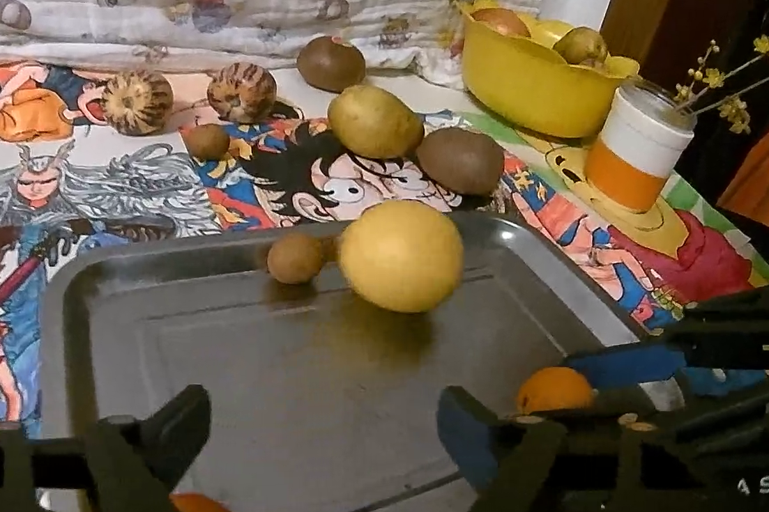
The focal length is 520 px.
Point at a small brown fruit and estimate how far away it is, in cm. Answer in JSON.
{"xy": [295, 259], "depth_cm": 26.2}
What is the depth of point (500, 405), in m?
0.231
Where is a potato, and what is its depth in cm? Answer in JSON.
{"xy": [376, 122], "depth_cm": 36.1}
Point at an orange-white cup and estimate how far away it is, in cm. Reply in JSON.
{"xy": [637, 150], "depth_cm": 38.2}
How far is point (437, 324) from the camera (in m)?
0.267
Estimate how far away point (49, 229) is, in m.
0.260
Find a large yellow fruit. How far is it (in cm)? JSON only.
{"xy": [400, 256], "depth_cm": 23.3}
